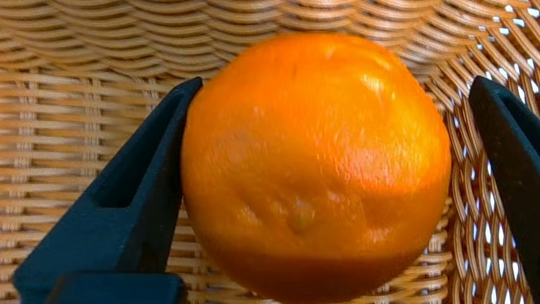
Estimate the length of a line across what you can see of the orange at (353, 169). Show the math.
Real size ~ 6.7 cm
Opposite edges: (181, 169), (449, 169)
Apparent size = 449 - 181 = 268 px
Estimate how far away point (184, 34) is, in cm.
12.9
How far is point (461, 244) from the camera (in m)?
0.154
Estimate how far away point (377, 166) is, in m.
0.085
